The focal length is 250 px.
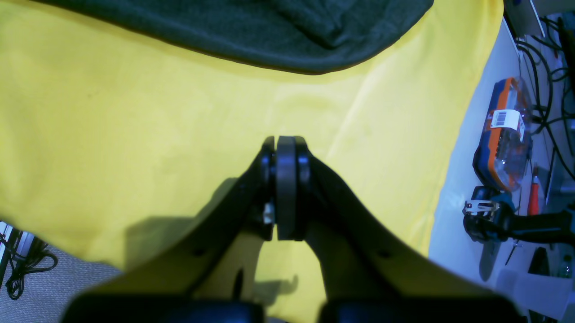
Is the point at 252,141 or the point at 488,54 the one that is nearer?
the point at 252,141

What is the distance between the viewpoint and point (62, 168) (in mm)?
143

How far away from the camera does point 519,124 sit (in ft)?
1.330

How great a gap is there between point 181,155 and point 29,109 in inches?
3.28

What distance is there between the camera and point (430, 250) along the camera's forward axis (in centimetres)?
35.5

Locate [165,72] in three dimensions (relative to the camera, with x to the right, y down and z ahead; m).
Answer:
(-0.085, -0.062, 0.169)

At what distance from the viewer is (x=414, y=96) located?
32.1 cm

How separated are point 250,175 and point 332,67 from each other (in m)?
0.190

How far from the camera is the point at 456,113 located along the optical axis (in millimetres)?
378

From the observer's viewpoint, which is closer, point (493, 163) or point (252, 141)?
point (252, 141)

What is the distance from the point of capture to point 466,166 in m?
0.402

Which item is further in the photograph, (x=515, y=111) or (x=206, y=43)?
(x=515, y=111)

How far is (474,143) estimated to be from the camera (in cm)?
41.2

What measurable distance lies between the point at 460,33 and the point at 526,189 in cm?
40.2

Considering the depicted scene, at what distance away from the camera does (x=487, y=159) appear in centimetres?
39.9

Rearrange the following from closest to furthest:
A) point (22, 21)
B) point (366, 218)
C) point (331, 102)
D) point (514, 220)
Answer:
point (366, 218) < point (22, 21) < point (331, 102) < point (514, 220)

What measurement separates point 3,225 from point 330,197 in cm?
19.1

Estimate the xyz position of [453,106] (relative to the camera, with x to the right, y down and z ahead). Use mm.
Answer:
(252, -85, 373)

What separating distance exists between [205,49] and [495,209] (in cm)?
46.5

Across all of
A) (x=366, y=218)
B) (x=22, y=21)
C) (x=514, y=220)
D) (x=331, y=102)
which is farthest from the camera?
(x=514, y=220)

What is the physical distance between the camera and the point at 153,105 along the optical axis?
16.6 centimetres

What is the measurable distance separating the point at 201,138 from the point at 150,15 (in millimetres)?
85

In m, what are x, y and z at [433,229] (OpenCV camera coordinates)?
(0.213, 0.099, 0.358)
